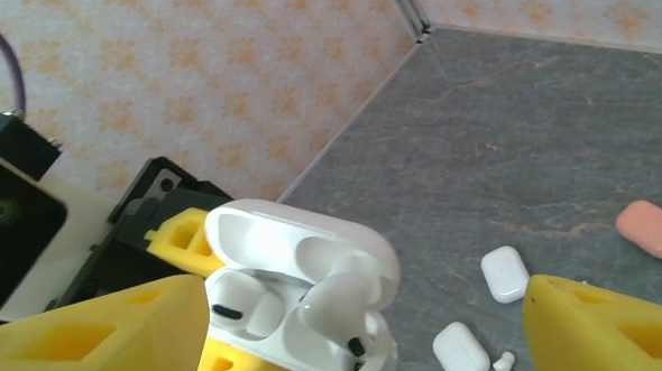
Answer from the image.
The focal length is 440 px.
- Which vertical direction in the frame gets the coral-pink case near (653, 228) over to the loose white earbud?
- down
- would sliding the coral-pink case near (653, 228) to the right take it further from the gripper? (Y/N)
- Y
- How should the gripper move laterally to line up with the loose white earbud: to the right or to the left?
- right
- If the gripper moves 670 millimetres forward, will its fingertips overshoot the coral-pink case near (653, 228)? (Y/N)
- Y
